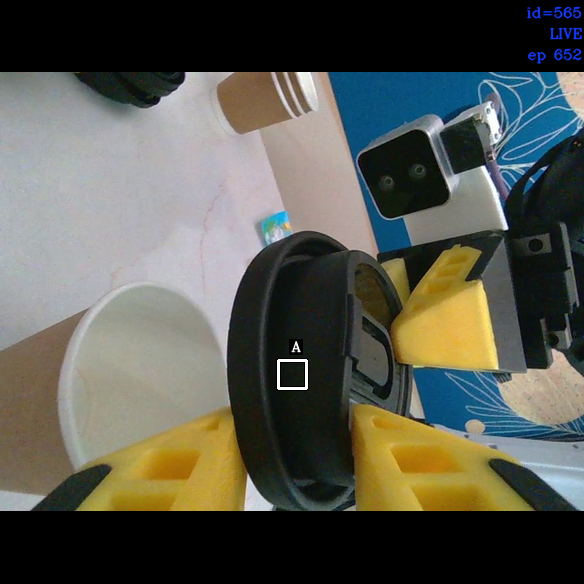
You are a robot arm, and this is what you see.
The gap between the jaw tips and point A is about 17 millimetres.
